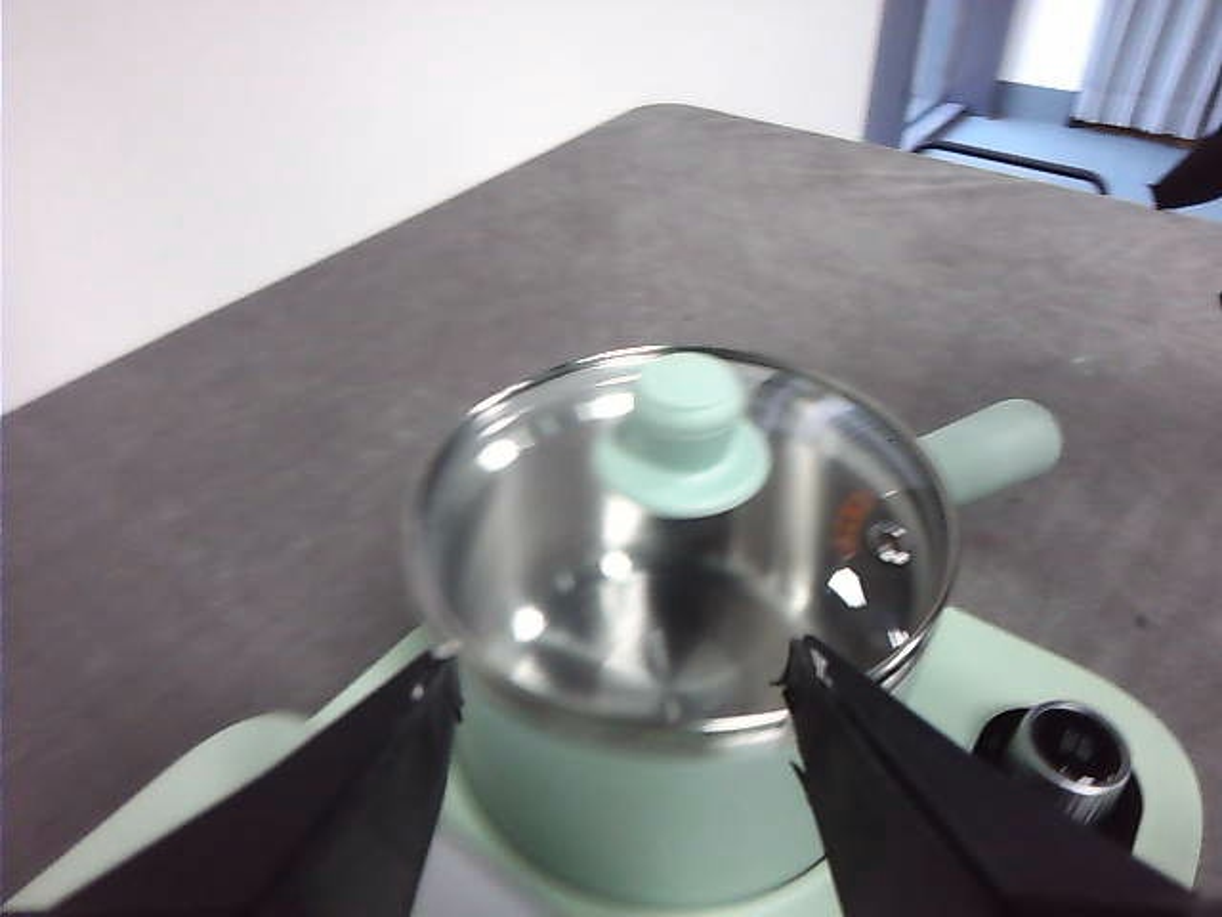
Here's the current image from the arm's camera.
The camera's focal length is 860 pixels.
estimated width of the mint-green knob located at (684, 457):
0.043 m.
